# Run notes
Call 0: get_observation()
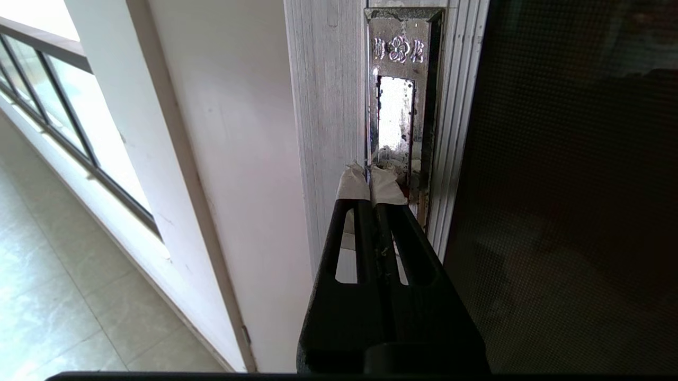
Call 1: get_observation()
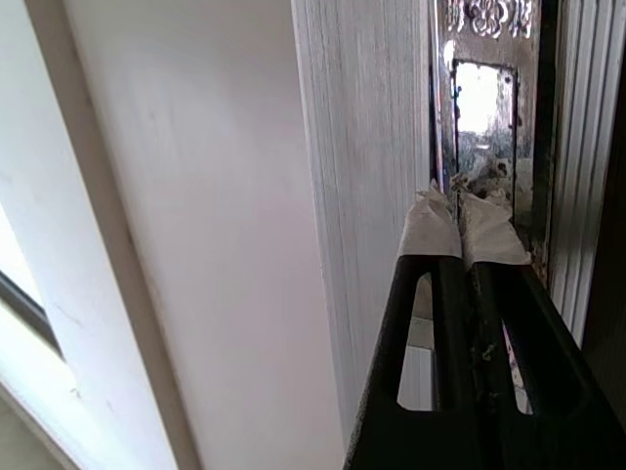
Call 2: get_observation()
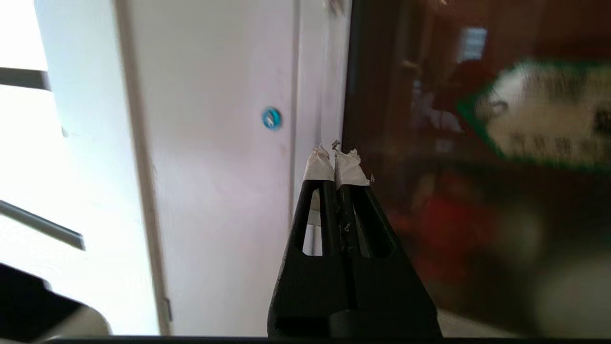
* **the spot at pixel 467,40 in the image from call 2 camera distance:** 36 centimeters.
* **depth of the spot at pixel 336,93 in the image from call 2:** 44 centimeters.
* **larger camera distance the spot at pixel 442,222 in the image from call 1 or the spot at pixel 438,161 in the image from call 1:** The spot at pixel 438,161 in the image from call 1.
